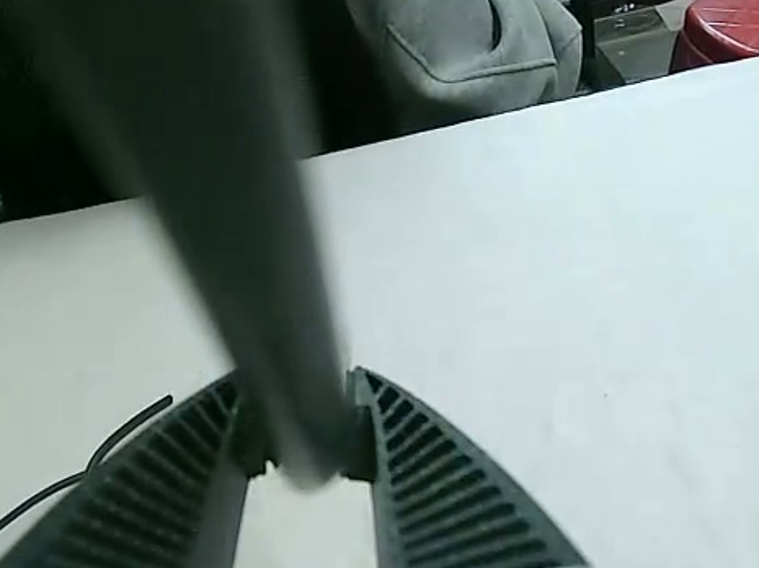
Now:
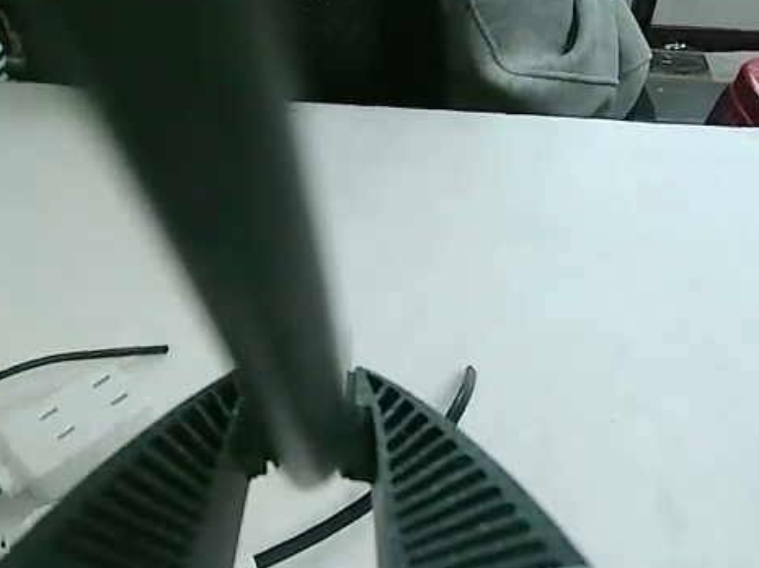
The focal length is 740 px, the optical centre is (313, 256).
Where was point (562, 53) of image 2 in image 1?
[491, 49]
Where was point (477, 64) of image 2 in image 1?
[413, 84]
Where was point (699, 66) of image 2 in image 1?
[653, 20]
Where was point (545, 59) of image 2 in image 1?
[477, 60]
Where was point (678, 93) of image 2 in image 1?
[638, 52]
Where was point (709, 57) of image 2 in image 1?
[660, 10]
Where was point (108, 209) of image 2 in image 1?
[91, 318]
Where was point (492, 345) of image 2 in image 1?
[472, 347]
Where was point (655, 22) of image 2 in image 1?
out of view
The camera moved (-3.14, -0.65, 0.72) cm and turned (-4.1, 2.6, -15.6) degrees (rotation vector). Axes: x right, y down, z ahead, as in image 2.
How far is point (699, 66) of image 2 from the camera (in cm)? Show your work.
In image 1: (653, 20)
Lens distortion: small
Corrected for the turn = (653, 20) rotated by (4.1, -2.6, 15.6) degrees = (678, 63)
Shift in x = 678 − 699 = -21 px
Pixels from centre = 678 − 313 = 365 px
Depth = (focal length × move right − pixels from centre × move ahead) ÷ shift = (740 × (-3.14) − 365 × 0.72) ÷ (-21) = (-2323.6 − 262.8) ÷ (-21) = -2586.4 ÷ (-21) = 123.2 cm
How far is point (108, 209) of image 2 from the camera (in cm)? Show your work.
In image 1: (91, 318)
Lens distortion: small
Corrected for the turn = (91, 318) rotated by (4.1, -2.6, 15.6) degrees = (53, 199)
Shift in x = 53 − 108 = -55 px
Pixels from centre = 53 − 313 = -260 px
Depth = (focal length × move right − pixels from centre × move ahead) ÷ shift = (740 × (-3.14) − (-260) × 0.72) ÷ (-55) = (-2323.6 − (-187.2)) ÷ (-55) = -2136.4 ÷ (-55) = 38.8 cm
